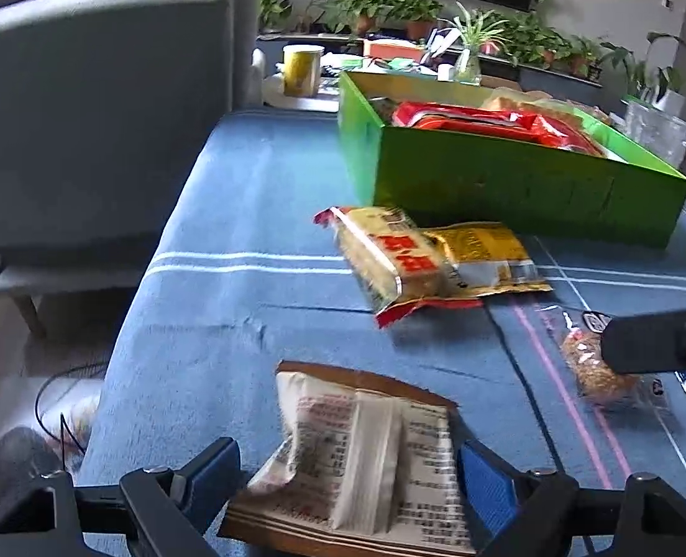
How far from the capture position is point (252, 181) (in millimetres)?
342

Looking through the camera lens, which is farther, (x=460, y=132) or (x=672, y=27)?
(x=672, y=27)

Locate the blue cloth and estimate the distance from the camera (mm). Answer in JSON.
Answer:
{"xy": [220, 295], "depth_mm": 227}

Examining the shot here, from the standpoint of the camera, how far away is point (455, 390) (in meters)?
0.188

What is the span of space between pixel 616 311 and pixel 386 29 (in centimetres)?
244.1

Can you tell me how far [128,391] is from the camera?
17.1 cm

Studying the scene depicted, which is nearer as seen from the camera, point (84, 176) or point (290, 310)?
point (290, 310)

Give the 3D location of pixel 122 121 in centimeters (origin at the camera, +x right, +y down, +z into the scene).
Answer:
(-29.5, -22.1, 55.6)

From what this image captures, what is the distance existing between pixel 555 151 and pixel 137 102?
500 mm

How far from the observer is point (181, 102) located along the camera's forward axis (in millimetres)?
557

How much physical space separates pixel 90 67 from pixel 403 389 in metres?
0.539

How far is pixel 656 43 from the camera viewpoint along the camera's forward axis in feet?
8.150

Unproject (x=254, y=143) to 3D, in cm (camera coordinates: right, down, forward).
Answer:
(-8.1, -12.6, 41.5)

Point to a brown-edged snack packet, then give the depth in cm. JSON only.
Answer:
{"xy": [363, 463], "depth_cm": 13.1}

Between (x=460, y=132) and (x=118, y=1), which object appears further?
(x=118, y=1)

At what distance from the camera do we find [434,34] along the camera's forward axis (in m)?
1.317

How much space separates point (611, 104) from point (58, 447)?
331.7cm

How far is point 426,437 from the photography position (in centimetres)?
14.2

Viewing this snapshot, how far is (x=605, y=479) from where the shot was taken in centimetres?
15.1
